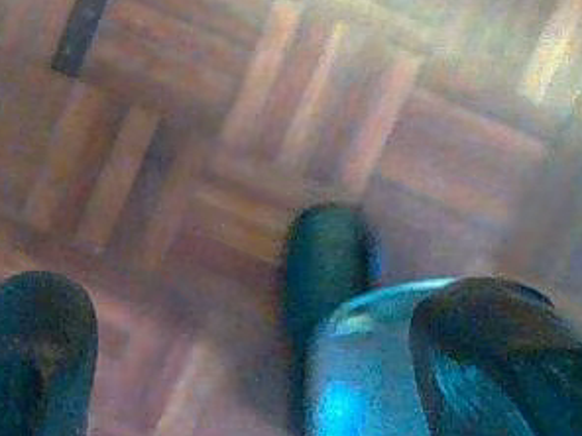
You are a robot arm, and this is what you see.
[request] At what distance from the camera does pixel column 327, row 50 appear (millimetres)? Answer in JSON.
[reply] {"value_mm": 667}
[request] Roughly how far is pixel column 221, row 338 from pixel column 388, row 238 in the actual scene (millimetres)? Answer in JSON.
[reply] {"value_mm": 166}
[request] Checking: how far is pixel column 523, row 297 from my camera right now (millimetres)? Answer in JSON.
[reply] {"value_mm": 95}
[request] What depth would a depth sensor at the camera report for pixel column 388, row 238 (millimetres)? Answer in JSON.
[reply] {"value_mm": 684}
[request] I'd like the distance from the camera to pixel column 172, row 285. (in millimetres) Answer in JSON.
[reply] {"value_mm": 676}
[request] Depth to pixel column 221, row 338, please. (in millimetres) Answer in JSON.
[reply] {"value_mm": 685}
[request] Guess how far pixel column 455, row 140 is from the lens. (in millimetres) Answer in JSON.
[reply] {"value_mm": 680}
